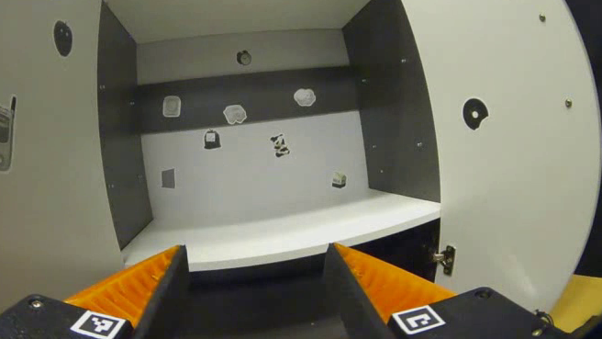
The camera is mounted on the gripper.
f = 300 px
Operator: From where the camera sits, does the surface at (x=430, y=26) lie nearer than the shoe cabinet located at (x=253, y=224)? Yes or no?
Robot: Yes.
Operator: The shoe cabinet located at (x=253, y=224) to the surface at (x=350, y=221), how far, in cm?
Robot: 16.7
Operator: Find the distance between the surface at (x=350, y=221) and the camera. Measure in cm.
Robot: 44.2
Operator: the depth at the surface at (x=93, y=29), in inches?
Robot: 9.7
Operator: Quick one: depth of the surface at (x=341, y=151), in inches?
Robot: 25.8
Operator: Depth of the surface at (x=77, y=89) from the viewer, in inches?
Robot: 8.7
